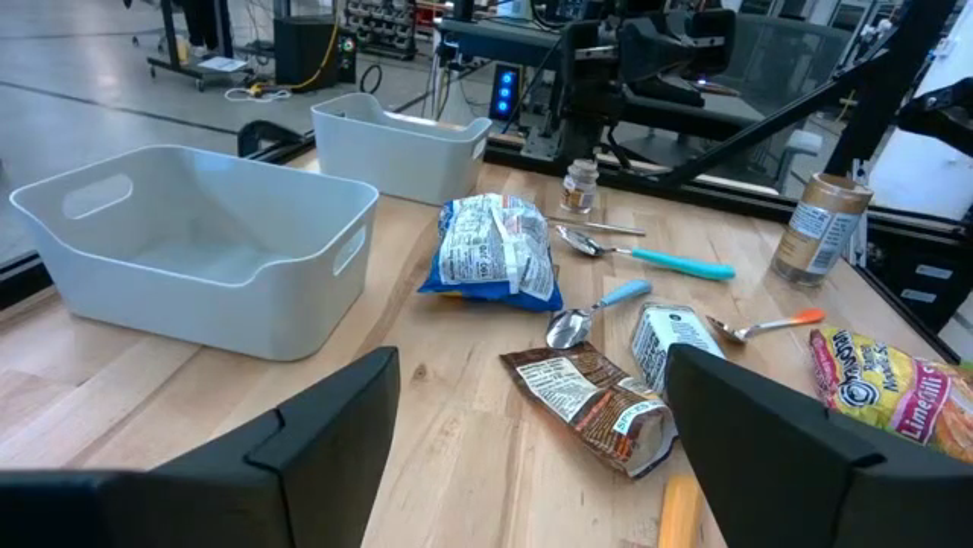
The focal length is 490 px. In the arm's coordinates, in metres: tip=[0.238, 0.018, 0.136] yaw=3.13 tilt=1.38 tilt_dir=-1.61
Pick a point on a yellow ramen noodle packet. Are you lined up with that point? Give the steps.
Yellow ramen noodle packet: pixel (903, 393)
Spot straight below the gripper: below the picture
Gap right in the picture ≈ 0.275 m
Gap up in the picture ≈ 0.147 m
Picture right, in the arm's axes = (cos(yaw), sin(yaw)) = (cos(3.13), sin(3.13)) = (-1.000, 0.012)
Picture up, in the arm's axes = (-sin(yaw), cos(yaw)) = (-0.012, -1.000)
Move = gap right * picture right + gap up * picture up = 0.275 * (-1.000, 0.012) + 0.147 * (-0.012, -1.000) = (-0.277, -0.144) m
Target = tip + move = (0.238, 0.018) + (-0.277, -0.144) = (-0.039, -0.126) m
Distance to move = sqrt((-0.277)^2 + (-0.144)^2) = 0.312 m
Lined up (within 0.02 m)? 0.312 >= 0.02, so no
